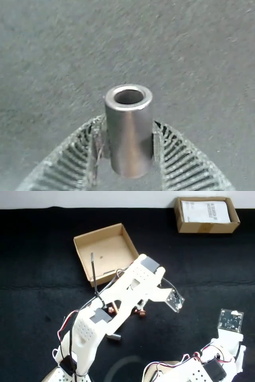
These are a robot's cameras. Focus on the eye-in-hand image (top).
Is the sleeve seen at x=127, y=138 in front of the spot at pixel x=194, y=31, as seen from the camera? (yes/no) Yes
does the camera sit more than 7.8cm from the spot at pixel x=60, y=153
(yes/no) Yes
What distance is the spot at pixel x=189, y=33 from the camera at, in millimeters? 227mm
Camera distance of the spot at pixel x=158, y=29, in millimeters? 213mm
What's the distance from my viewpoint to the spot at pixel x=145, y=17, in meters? 0.209m
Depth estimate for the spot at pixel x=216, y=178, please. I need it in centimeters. 9.1cm
